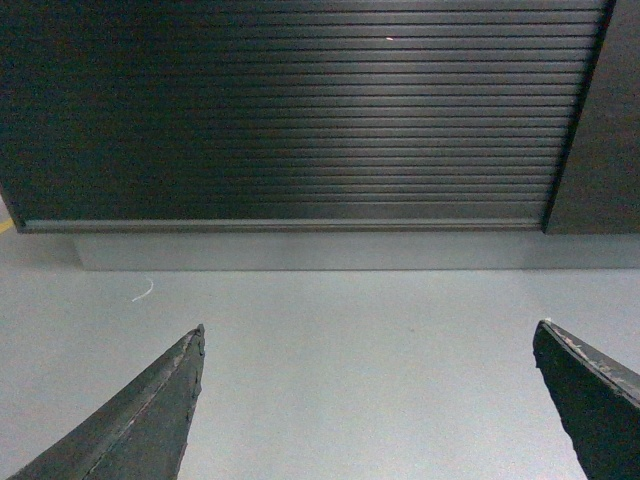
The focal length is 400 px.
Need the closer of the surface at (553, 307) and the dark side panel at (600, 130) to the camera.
The dark side panel at (600, 130) is in front.

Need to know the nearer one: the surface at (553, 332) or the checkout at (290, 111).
The nearer one is the surface at (553, 332).

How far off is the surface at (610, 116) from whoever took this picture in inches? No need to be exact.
34 inches or so.

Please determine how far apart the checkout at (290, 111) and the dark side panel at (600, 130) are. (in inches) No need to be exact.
It comes to 27 inches.

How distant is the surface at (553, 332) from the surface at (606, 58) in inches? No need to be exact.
roughly 38 inches

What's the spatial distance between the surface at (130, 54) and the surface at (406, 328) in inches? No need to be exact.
Approximately 34 inches.

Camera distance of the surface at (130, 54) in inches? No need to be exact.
33 inches from the camera.

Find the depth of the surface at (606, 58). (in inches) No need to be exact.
The surface at (606, 58) sits about 32 inches away.

